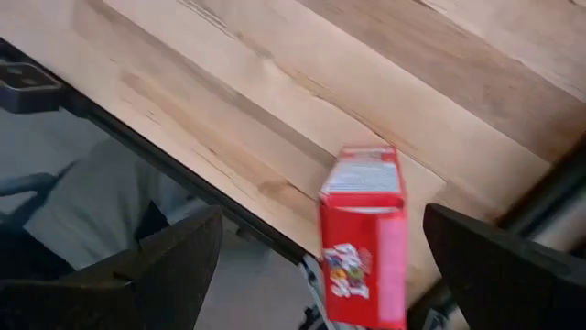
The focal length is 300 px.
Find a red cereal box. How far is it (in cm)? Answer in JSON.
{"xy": [363, 212], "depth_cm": 14.0}
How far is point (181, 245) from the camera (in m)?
0.075
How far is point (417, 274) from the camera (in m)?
0.274
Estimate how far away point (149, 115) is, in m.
0.298
